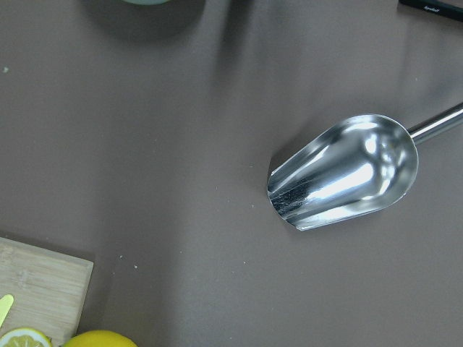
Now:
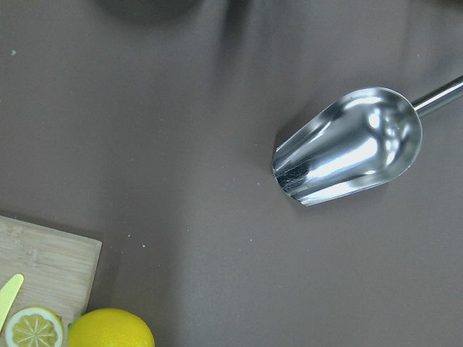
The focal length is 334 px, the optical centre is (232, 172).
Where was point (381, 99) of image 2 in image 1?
[378, 125]
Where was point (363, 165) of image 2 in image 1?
[359, 190]
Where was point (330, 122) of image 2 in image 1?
[326, 147]
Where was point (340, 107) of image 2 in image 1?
[338, 131]
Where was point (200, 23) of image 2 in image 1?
[196, 43]
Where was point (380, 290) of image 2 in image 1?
[374, 314]
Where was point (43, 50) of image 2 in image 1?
[35, 67]
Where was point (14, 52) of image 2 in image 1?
[6, 69]
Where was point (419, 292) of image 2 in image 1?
[412, 316]
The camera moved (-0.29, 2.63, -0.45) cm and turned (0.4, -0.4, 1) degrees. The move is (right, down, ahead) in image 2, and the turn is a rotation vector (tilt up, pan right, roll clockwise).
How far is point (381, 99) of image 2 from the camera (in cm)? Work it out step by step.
Same point in image 1: (378, 125)
Lens distortion: small
With the camera's turn undone = (378, 125) rotated by (-0.4, 0.4, -1) degrees = (380, 125)
Disparity in y = 125 - 99 = 26 px
Pixels from centre = 125 - 172 = -47 px
Depth = (focal length * move down - pixels from centre * move ahead) / disparity = (334 * 2.63 - (-47) * (-0.45)) / 26 = (878.42 - 21.15) / 26 = 857.27 / 26 = 33.0 cm
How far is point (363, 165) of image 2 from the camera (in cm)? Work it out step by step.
Same point in image 1: (359, 190)
Lens distortion: small
With the camera's turn undone = (359, 190) rotated by (-0.4, 0.4, -1) degrees = (362, 190)
Disparity in y = 190 - 165 = 25 px
Pixels from centre = 190 - 172 = 18 px
Depth = (focal length * move down - pixels from centre * move ahead) / disparity = (334 * 2.63 - 18 * (-0.45)) / 25 = (878.42 - (-8.1)) / 25 = 886.52 / 25 = 35.5 cm
